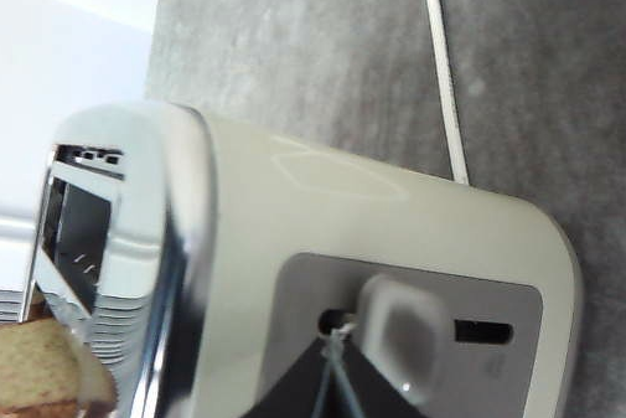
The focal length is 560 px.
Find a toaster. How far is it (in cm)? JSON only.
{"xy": [203, 242], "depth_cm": 13.3}
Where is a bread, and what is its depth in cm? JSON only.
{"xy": [11, 386], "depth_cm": 19.6}
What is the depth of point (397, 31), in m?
0.37
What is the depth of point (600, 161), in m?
0.24
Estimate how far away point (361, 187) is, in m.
0.17
